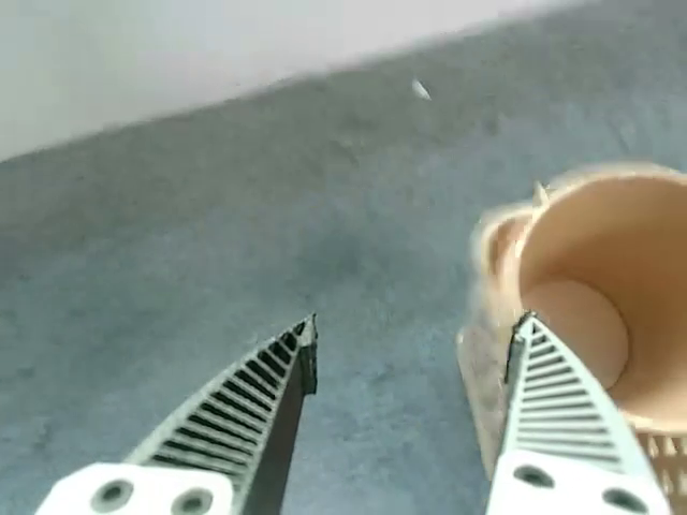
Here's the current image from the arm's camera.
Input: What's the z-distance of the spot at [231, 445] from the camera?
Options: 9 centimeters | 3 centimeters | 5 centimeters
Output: 9 centimeters
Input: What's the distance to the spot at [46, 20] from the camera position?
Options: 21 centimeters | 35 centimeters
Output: 35 centimeters
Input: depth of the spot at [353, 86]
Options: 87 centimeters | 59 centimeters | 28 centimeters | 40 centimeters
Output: 40 centimeters
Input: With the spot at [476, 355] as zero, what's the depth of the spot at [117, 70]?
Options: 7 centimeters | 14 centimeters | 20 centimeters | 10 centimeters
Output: 10 centimeters
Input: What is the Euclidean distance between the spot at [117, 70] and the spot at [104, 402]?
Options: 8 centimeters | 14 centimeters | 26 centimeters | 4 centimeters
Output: 26 centimeters
